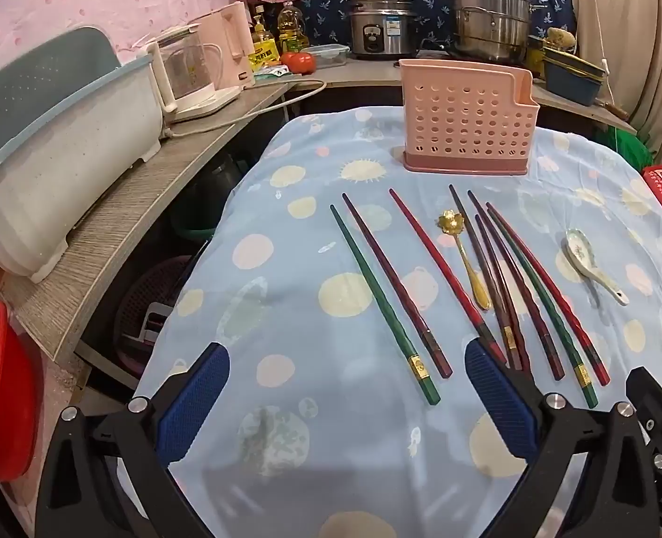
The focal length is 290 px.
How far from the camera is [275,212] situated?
0.338m

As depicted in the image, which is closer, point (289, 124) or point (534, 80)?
point (289, 124)

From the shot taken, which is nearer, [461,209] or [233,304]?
[233,304]

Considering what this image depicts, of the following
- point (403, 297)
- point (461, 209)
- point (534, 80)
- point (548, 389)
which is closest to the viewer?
point (548, 389)

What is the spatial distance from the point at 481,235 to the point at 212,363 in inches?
10.79

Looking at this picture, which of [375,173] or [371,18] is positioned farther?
[371,18]

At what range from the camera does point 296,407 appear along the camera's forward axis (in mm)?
188

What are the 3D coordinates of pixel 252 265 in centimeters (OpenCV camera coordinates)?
(-7.9, -0.3, 28.6)

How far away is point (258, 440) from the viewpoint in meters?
0.174

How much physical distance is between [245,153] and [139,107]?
1.273 ft

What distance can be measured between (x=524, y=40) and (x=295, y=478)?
1.160 meters

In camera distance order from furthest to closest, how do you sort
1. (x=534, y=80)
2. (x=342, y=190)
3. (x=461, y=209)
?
(x=534, y=80) → (x=342, y=190) → (x=461, y=209)

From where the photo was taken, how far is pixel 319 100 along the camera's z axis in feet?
2.522

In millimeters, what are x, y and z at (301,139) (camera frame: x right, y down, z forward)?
(-51, -216, 448)

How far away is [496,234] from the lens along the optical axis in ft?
0.869

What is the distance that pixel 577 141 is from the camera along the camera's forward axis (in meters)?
0.340

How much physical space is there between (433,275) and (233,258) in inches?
8.04

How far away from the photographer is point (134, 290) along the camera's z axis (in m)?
0.560

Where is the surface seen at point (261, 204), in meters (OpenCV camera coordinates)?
(-0.089, -0.081, 0.354)

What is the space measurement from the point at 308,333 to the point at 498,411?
17.0cm

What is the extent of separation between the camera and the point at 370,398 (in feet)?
0.611

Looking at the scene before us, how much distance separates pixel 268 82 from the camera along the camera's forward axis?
0.628m

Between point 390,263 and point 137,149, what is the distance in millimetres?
431
